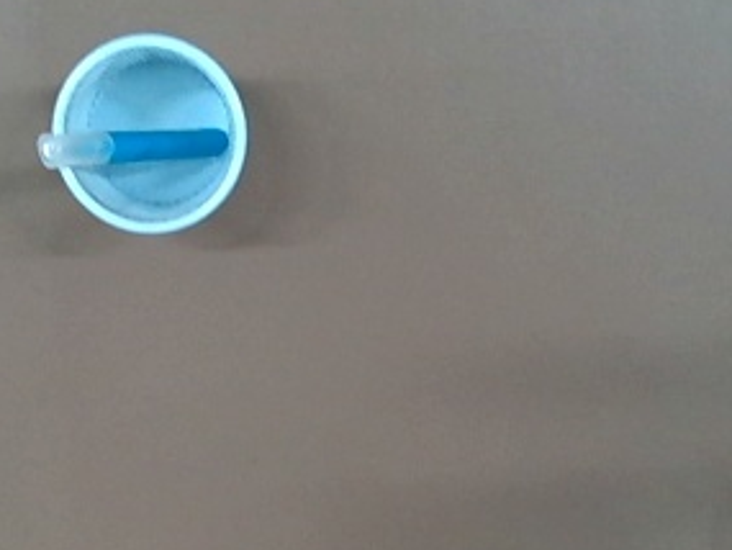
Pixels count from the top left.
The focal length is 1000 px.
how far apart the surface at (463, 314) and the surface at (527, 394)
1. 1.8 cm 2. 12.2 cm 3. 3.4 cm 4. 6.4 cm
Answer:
4
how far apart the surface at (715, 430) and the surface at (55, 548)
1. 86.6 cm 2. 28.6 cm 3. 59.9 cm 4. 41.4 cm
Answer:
4
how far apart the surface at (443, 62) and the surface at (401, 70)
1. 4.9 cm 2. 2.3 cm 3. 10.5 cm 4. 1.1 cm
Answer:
2
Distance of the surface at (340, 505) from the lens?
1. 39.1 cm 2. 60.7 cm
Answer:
2
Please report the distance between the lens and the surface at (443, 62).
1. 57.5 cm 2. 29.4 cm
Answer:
1
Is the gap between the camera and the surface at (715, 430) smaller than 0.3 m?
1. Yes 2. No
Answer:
2
